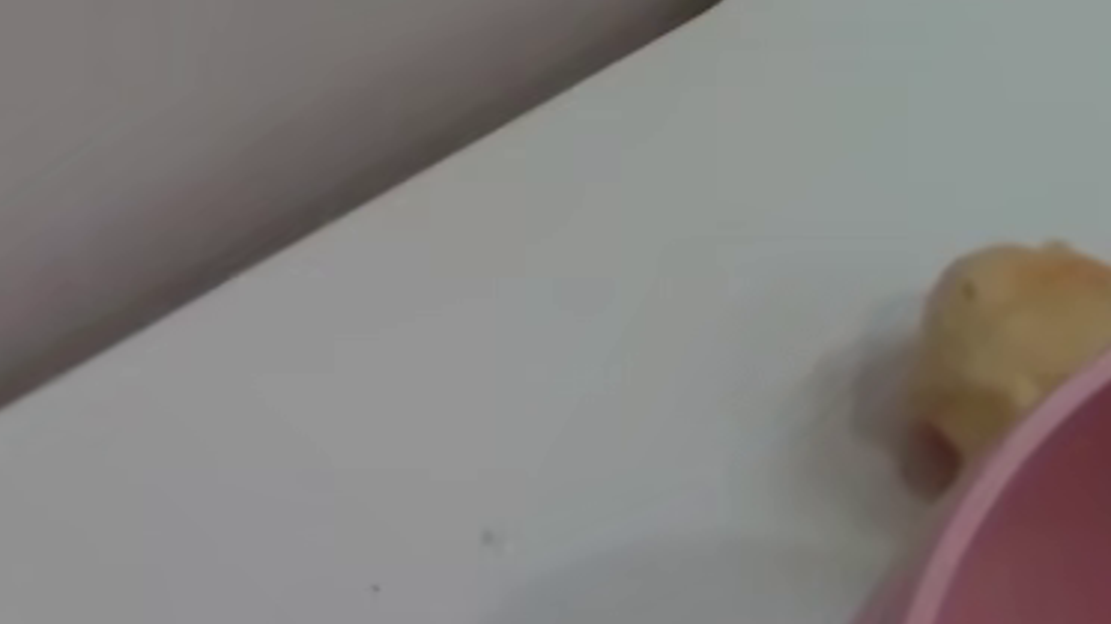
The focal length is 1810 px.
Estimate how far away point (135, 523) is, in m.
0.347
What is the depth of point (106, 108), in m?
0.373
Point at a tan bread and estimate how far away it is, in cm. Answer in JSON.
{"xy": [1013, 314], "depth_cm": 34.3}
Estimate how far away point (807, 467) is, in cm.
35.9
